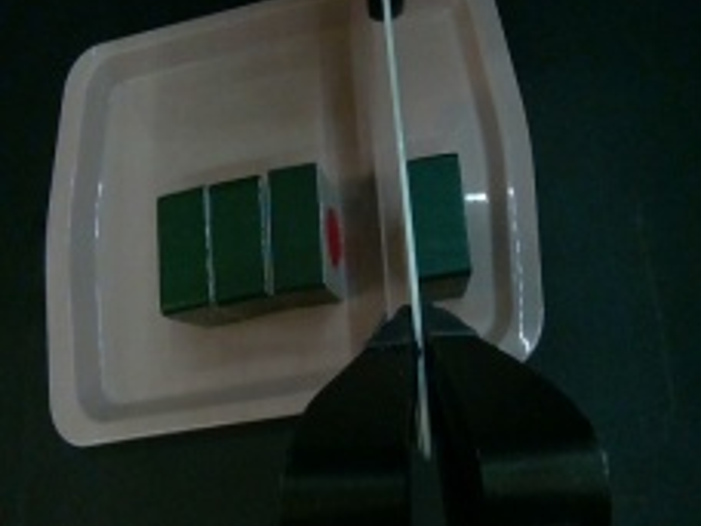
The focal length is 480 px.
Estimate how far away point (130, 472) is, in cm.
18.7
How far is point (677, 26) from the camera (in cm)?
20.6
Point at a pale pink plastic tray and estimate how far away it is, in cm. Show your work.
Location: (299, 78)
Opposite edges: (51, 224), (376, 203)
Apparent size = √((376 - 51)² + (224 - 203)²) = 326 px
Physical size ≈ 13.8 cm
Distance from the camera = focal length · physical size / apparent size = 480 · 13.8 / 326 = 20.3 cm
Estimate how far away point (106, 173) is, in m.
0.214
